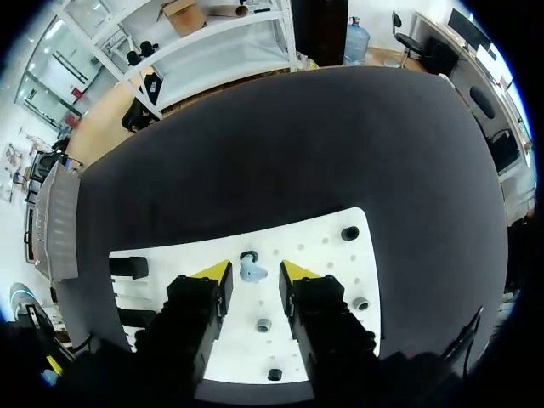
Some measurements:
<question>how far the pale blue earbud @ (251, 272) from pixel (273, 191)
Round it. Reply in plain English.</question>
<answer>Pixel (273, 191) lies at a distance from the pale blue earbud @ (251, 272) of about 8 cm.</answer>
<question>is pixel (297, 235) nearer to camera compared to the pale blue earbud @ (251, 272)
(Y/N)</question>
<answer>N</answer>
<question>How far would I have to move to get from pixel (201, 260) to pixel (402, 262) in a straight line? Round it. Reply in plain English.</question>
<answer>The direct distance between pixel (201, 260) and pixel (402, 262) works out to 18 cm.</answer>
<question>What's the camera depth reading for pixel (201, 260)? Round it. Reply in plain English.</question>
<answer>Pixel (201, 260) sits 15 cm from the camera.</answer>
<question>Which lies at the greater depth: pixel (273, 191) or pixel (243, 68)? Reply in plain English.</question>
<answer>Of pixel (273, 191) and pixel (243, 68), the more remote from the camera is pixel (243, 68).</answer>
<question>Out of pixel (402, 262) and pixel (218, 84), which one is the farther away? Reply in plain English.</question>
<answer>Ranking pixel (402, 262) and pixel (218, 84) by depth, the farther comes out as pixel (218, 84).</answer>
